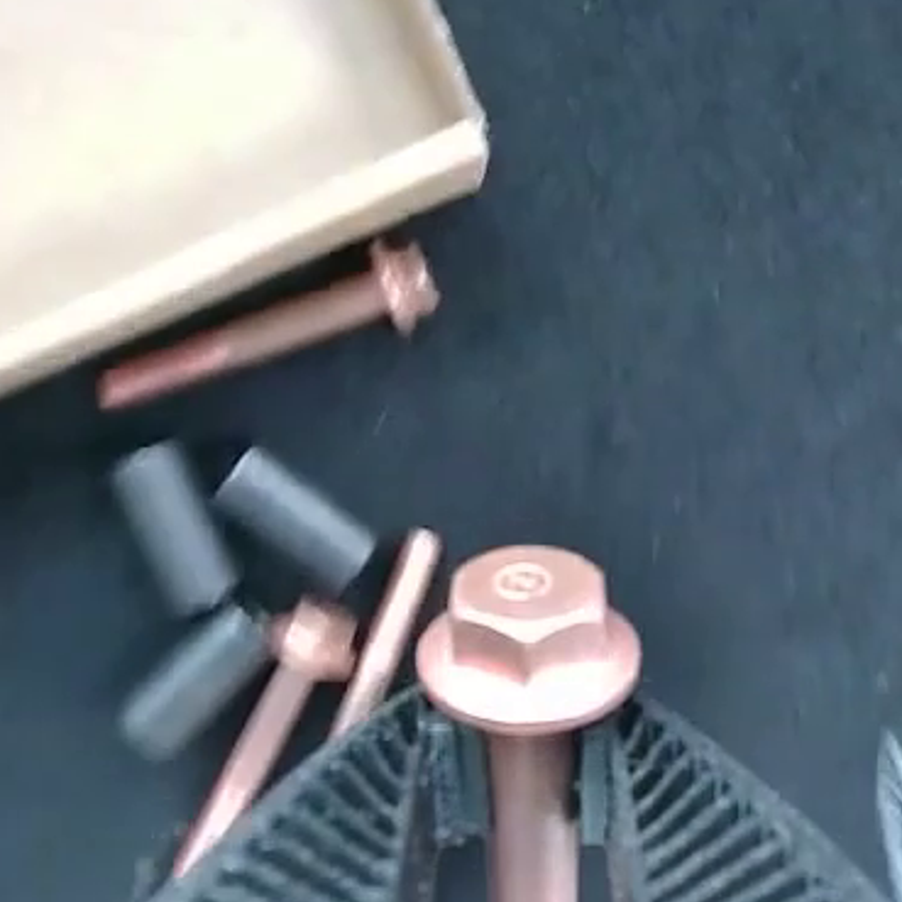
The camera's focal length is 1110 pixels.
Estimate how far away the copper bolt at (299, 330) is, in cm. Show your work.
Actual span ≈ 6.5 cm
Opposite edges: (163, 395), (428, 270)
Apparent span = √((428 - 163)² + (395 - 270)²) = 293 px
Distance from the camera = focal length · actual span / apparent span = 1110 · 6.5 / 293 = 24.6 cm
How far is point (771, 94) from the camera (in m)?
0.259
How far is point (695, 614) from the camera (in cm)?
27.3
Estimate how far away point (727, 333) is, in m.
0.264
